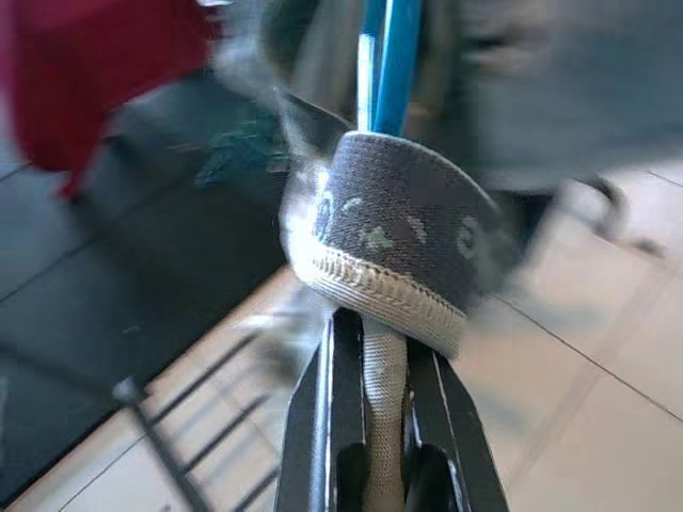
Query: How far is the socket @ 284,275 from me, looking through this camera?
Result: I can't spot any socket.
Query: what depth is the spot at pixel 388,141 at
Result: 80 millimetres, roughly.
Query: Tell me the distance from the viewpoint to the spot at pixel 448,418.
Result: Depth: 71 millimetres.
